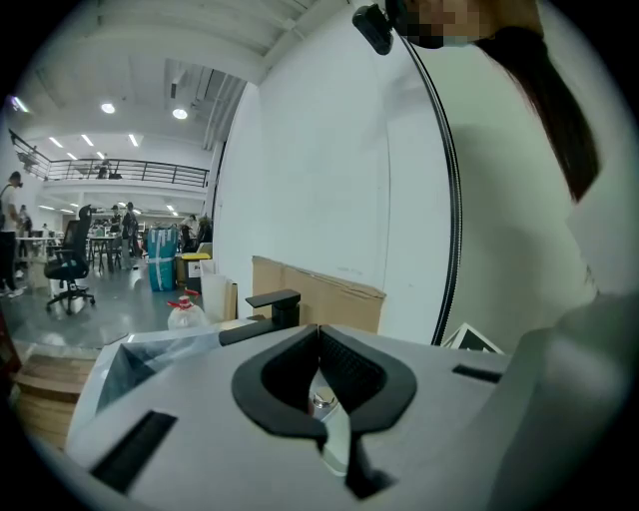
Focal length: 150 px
<question>Find the depth of the point at column 235, row 171. I need it in centimeters. No need to be exact.</question>
<answer>114</answer>
<question>Depth comparison between the point at column 367, row 294 and the point at column 407, row 289: which is farther?</question>
<answer>point at column 367, row 294</answer>
<question>Between the point at column 325, row 212 and the point at column 381, row 324, what's closest to the camera?</question>
<answer>point at column 381, row 324</answer>
<question>Please tell me the depth of the point at column 296, row 300 as seen from the camera. I need it in centimeters. No need to be exact.</question>
<answer>28</answer>
